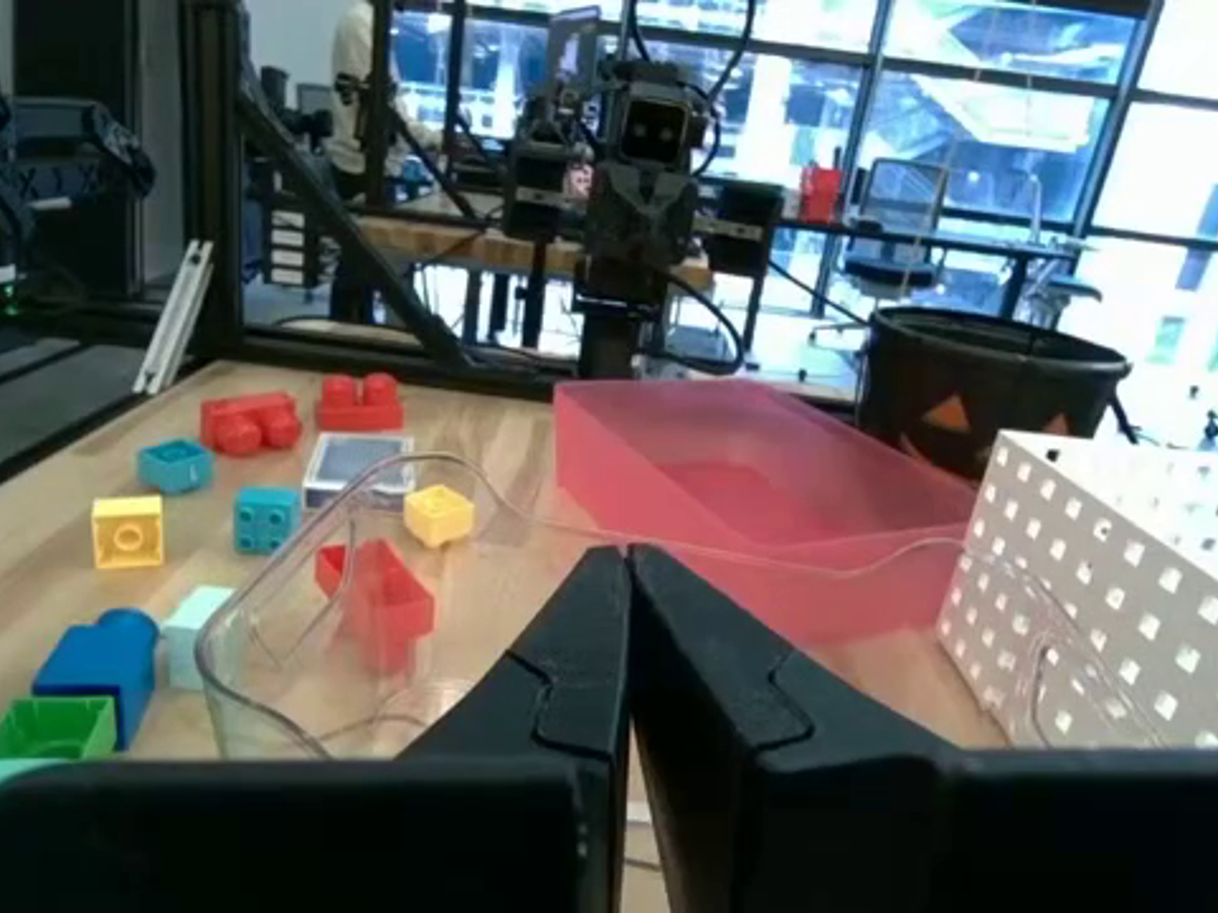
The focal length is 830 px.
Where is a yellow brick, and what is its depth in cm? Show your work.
Position in the image: (128, 518)
Endpoints: (125, 497), (131, 566)
Apparent span = sqrt((131 - 125)**2 + (566 - 497)**2) = 69 px
True span ~ 3.6 cm
Distance = focal length * true span / apparent span = 830 * 3.6 / 69 = 43.3 cm
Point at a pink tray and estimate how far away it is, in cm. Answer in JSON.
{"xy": [699, 465], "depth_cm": 66.4}
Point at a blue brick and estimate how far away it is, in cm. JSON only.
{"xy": [173, 465], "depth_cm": 50.0}
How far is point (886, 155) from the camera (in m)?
3.752
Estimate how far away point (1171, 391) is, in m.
3.632
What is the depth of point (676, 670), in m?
0.077
